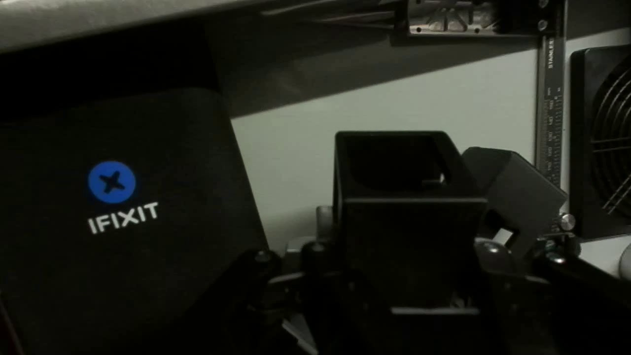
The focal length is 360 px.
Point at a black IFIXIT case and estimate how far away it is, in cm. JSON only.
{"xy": [118, 196], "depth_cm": 17.6}
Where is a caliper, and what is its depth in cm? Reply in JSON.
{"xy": [549, 113], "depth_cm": 23.8}
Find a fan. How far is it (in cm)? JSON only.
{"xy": [608, 142], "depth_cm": 24.2}
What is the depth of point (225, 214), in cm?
19.1
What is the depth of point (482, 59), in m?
0.226
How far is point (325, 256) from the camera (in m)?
0.121
